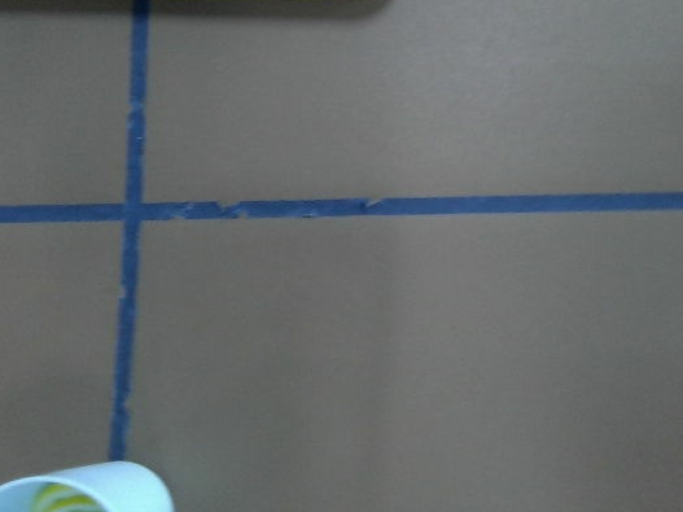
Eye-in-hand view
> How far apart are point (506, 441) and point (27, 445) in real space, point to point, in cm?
25.1 cm
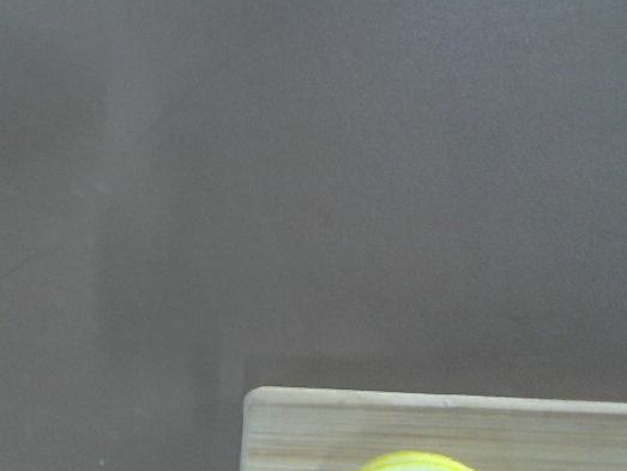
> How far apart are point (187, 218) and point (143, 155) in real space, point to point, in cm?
3.3 cm
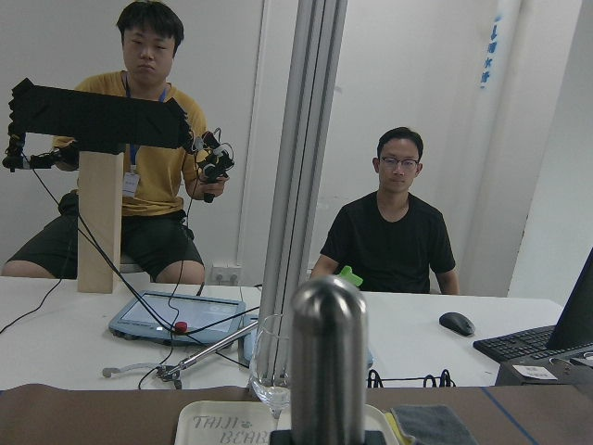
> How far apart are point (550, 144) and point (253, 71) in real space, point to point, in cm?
161.5 cm
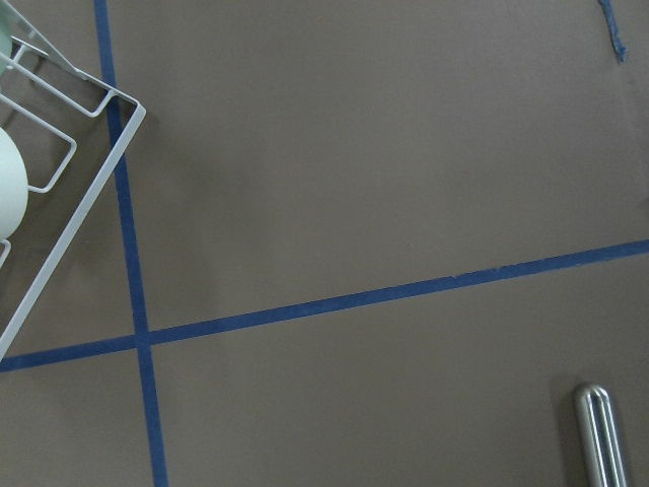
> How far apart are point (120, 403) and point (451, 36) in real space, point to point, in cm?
37.6 cm
